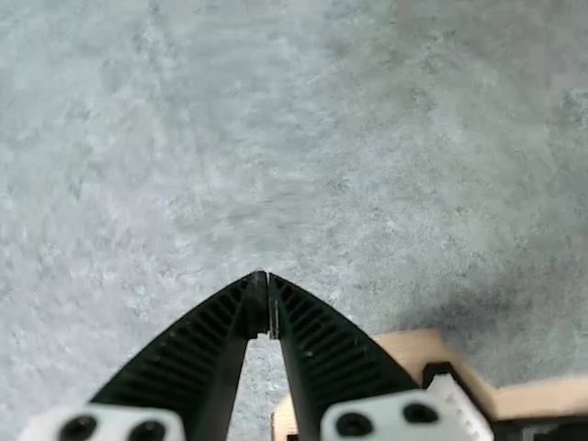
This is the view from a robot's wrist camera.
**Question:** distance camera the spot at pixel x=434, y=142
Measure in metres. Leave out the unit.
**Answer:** 0.218

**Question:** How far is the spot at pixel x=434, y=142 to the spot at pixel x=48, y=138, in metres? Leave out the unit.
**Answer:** 0.206

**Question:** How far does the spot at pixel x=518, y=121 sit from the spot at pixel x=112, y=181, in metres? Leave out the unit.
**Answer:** 0.217

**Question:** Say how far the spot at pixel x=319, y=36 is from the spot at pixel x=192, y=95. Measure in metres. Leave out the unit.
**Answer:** 0.070

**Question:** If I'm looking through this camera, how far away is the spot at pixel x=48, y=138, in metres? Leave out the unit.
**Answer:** 0.227

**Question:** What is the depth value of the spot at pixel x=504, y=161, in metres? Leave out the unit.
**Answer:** 0.219

